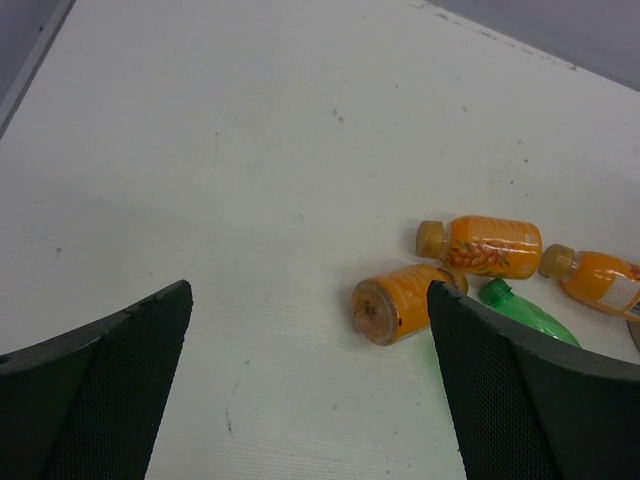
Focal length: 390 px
The green bottle seen at (x=496, y=295) is the destination. Which way should the white label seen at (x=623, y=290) be pushed: left or right?
A) left B) right
A
Which side of the image would the green bottle seen at (x=496, y=295) move toward on its way to the orange bottle seen at (x=601, y=280), the left or the right?
A) left B) right
B
If the camera-carrying gripper advances 9 centimeters, do the fingertips stop short of the point even with the green bottle seen at (x=496, y=295)?
A) Yes B) No
A
